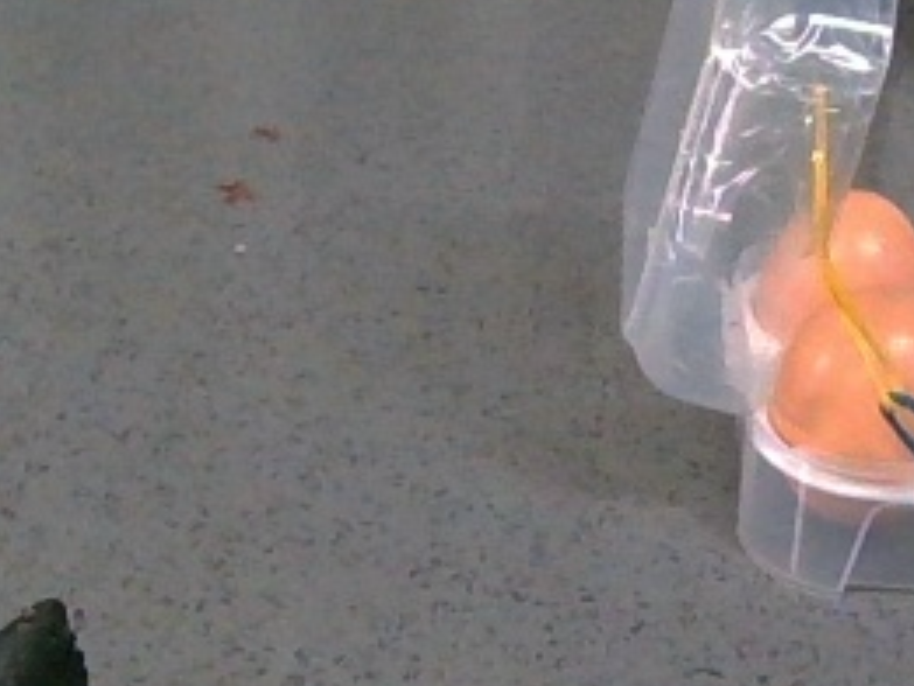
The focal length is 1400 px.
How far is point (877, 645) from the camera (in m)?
0.295
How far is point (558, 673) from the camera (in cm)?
28.3
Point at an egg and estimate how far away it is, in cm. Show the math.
Location: (828, 390)
Opposite edges: (854, 463), (901, 291)
Span in the image = √((901 − 854)² + (463 − 291)²) = 178 px
True span ≈ 3.9 cm
Distance from the camera = focal length × true span / span in the image = 1400 × 3.9 / 178 = 30.7 cm
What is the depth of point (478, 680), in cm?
28.0
